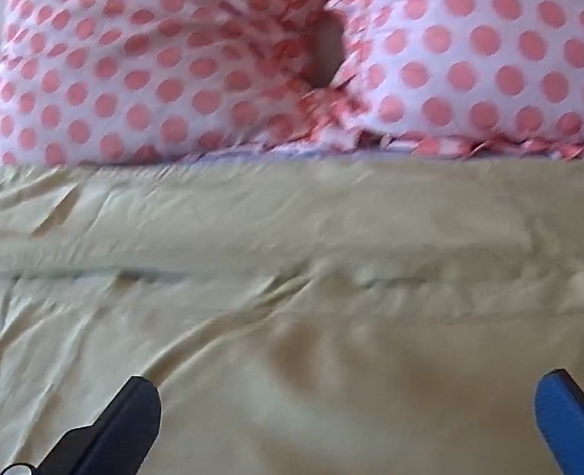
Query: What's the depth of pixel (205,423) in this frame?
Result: The camera is separated from pixel (205,423) by 15.7 centimeters.
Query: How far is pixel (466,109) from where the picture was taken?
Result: From where the picture was taken, pixel (466,109) is about 37.3 centimeters away.
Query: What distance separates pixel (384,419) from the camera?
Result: The camera sees pixel (384,419) at a depth of 14.9 centimeters.
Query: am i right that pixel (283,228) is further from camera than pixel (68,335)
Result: yep
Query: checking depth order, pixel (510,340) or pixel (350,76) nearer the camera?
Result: Depth-wise, of pixel (510,340) and pixel (350,76), the nearer is pixel (510,340).
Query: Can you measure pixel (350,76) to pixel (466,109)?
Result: The distance separating pixel (350,76) and pixel (466,109) is roughly 13.8 centimeters.
